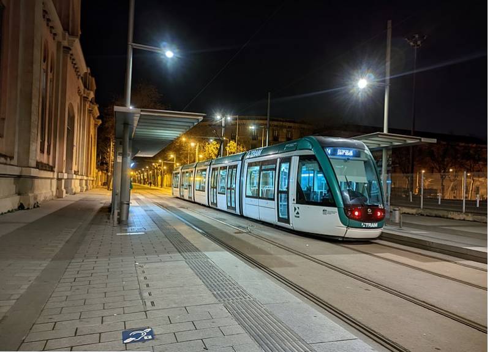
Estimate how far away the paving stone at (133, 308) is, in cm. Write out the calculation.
Edges: (124, 311), (146, 309)
Real span ~ 28.3 cm
Apparent span = sqrt((146 - 124)**2 + (311 - 309)**2) = 22 px
Focal length ~ 370 px
Depth = focal length * real span / apparent span = 370 * 28.3 / 22 = 476.0 cm
